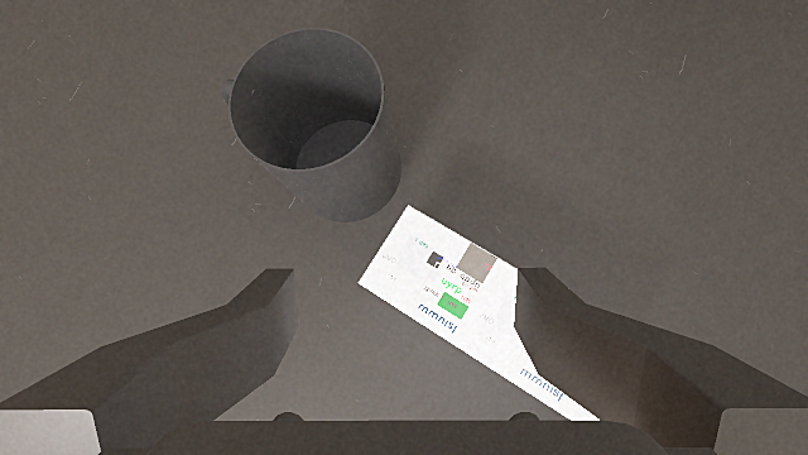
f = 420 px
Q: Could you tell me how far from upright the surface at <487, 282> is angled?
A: Roughly 90°.
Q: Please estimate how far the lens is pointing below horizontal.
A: Roughly 76°.
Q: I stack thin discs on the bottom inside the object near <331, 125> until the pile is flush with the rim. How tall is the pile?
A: Roughly 11.7cm.
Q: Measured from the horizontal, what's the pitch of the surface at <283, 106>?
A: Roughly 90°.
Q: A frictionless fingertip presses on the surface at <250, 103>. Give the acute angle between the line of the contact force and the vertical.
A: Roughly 90°.
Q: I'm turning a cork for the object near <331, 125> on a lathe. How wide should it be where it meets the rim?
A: Roughly 9.1cm.
